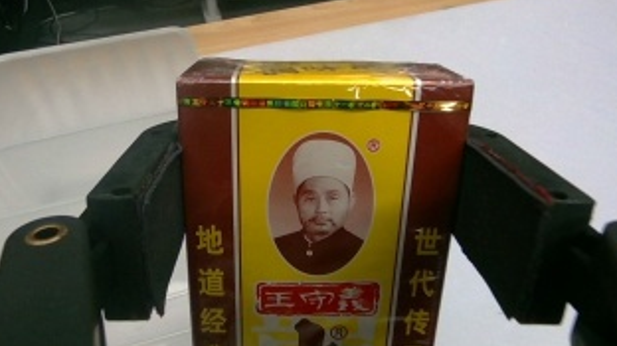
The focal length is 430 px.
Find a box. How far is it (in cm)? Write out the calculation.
Position in the image: (323, 141)
Edges: (186, 210), (451, 210)
Size in pixels = 451 - 186 = 265 px
Actual size ≈ 5.4 cm
Depth = focal length × actual size / size in pixels = 430 × 5.4 / 265 = 8.8 cm
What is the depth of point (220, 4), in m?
1.702
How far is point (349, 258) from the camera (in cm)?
9.0
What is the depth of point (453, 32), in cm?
41.0
